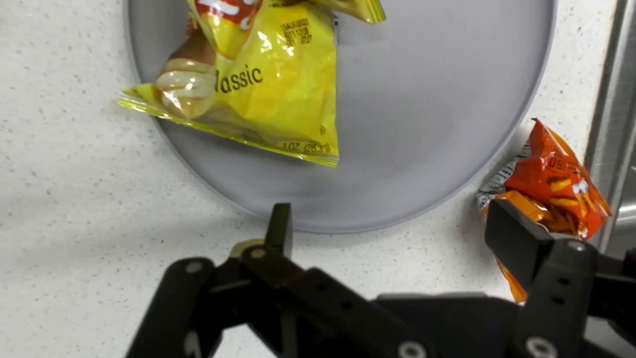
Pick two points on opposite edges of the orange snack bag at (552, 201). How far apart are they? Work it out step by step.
True span ≈ 8.1 cm
Endpoints: (506, 165), (593, 233)
Span in the image = √((593 - 506)² + (233 - 165)²) = 110 px
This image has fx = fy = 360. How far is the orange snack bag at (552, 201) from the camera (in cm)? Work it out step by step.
Distance = focal length · true span / span in the image = 360 · 8.1 / 110 = 26.5 cm
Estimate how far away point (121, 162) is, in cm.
25.1
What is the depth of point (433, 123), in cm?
26.6
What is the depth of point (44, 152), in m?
0.241
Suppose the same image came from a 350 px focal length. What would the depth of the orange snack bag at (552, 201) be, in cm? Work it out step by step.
Distance = focal length · true span / span in the image = 350 · 8.1 / 110 = 25.8 cm
